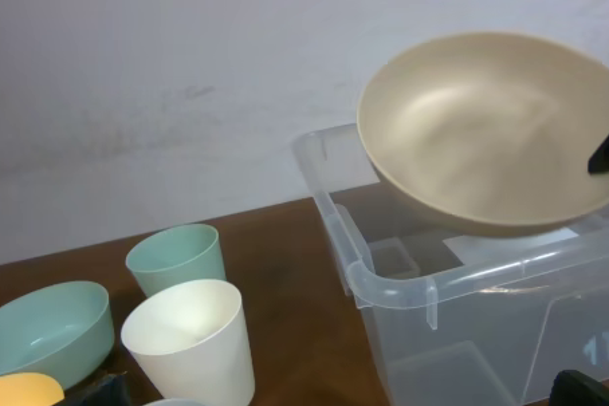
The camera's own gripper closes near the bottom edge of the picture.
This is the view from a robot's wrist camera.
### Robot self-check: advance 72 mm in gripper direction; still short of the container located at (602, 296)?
yes

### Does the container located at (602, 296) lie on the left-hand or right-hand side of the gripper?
right

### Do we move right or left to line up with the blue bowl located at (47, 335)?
left

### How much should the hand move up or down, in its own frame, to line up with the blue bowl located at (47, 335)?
down: 192 mm

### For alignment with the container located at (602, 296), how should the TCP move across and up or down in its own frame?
right: 137 mm, down: 55 mm

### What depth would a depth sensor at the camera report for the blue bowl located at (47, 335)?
416 mm

